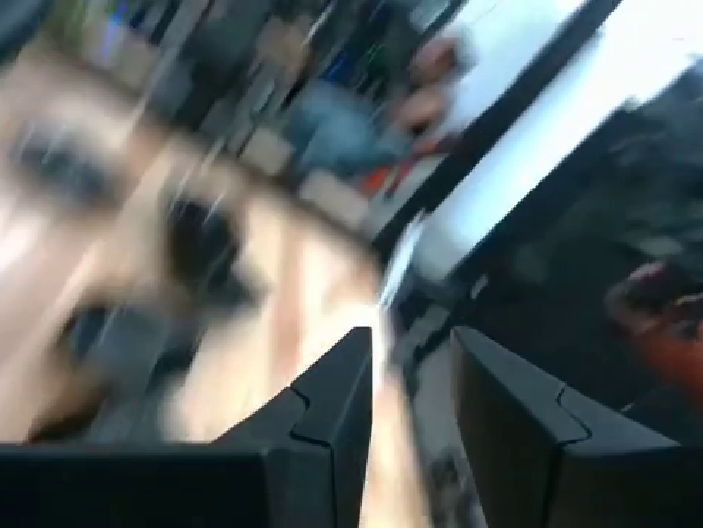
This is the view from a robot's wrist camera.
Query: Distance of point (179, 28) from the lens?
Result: The depth is 63.3 cm.
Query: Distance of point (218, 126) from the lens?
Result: The depth is 70.6 cm.
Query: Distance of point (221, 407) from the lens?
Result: The depth is 39.0 cm.
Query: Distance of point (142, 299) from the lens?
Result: The depth is 39.2 cm.
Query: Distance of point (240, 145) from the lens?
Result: The depth is 72.6 cm.
